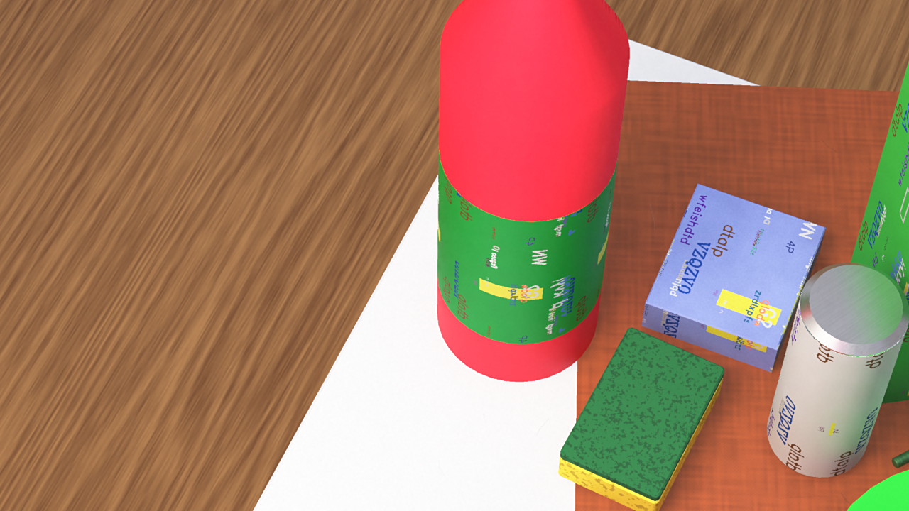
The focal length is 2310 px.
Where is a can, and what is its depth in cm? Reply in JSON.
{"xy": [836, 368], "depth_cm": 111.4}
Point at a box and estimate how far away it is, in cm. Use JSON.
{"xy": [733, 277], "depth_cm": 124.8}
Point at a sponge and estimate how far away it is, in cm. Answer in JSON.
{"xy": [640, 421], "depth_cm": 119.9}
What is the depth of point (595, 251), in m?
1.165
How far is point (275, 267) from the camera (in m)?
2.199
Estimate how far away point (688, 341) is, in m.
1.253
